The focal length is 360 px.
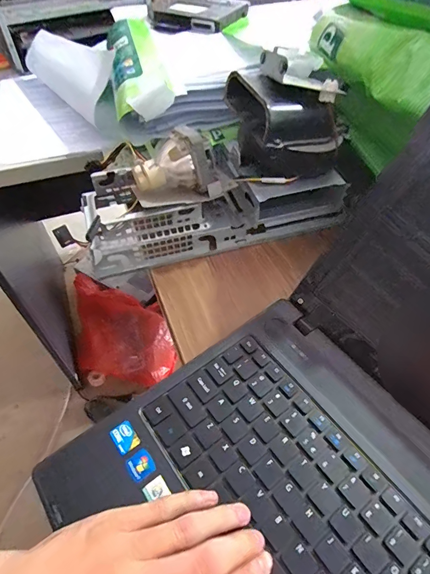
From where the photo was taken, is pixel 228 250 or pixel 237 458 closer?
pixel 237 458

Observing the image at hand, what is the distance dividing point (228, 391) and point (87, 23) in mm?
831

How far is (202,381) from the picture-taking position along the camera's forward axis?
29.5 centimetres

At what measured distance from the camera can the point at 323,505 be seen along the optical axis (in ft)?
0.790

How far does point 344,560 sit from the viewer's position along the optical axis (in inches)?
8.77

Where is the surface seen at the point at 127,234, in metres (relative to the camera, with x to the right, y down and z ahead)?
(-0.093, -0.056, 0.383)

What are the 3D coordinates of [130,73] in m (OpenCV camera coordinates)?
(-0.109, -0.275, 0.462)

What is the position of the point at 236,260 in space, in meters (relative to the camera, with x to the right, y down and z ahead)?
(0.026, -0.032, 0.433)

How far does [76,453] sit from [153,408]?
63mm

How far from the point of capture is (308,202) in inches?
16.27

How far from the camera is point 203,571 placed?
0.629 feet

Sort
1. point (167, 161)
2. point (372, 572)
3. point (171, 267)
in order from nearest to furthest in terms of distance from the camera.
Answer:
point (372, 572), point (167, 161), point (171, 267)

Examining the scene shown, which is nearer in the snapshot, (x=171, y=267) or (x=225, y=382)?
(x=225, y=382)

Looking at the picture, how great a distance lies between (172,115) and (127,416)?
347 mm

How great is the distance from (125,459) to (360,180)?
36.7 cm

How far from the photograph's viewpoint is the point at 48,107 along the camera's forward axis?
0.762 meters

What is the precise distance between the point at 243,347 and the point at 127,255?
6.50 inches

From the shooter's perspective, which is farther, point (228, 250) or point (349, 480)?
point (228, 250)

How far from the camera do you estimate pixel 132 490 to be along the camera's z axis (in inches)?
9.78

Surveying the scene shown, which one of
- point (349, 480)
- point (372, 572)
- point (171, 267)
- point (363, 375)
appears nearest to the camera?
point (372, 572)

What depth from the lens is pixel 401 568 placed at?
22.0 centimetres

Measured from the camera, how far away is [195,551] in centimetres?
19.4

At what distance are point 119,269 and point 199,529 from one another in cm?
26.2
